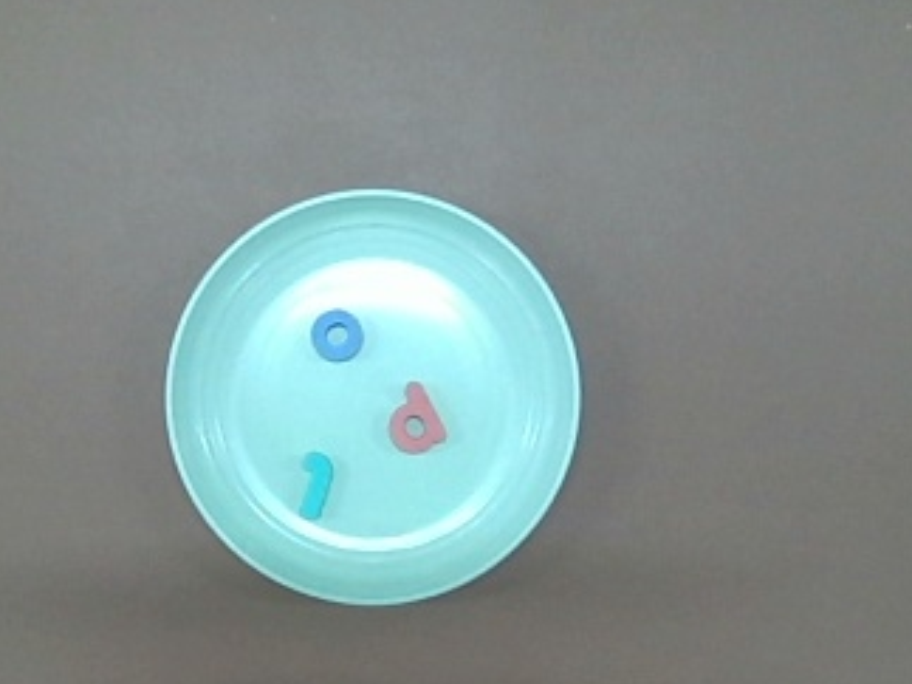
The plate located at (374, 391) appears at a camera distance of 54.1 centimeters.
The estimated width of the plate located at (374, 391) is 19.6 centimeters.
